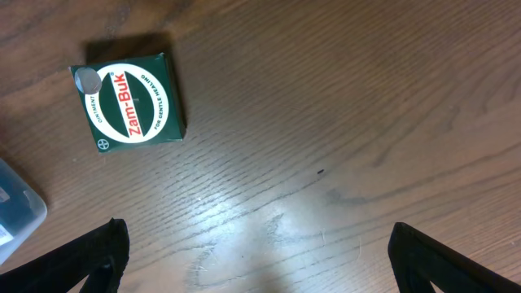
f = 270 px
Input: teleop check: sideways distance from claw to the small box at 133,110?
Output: Left: 0.087 meters.
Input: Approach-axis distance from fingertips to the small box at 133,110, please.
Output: 0.104 meters.
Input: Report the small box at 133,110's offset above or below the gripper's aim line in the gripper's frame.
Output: Up: 0.017 meters.
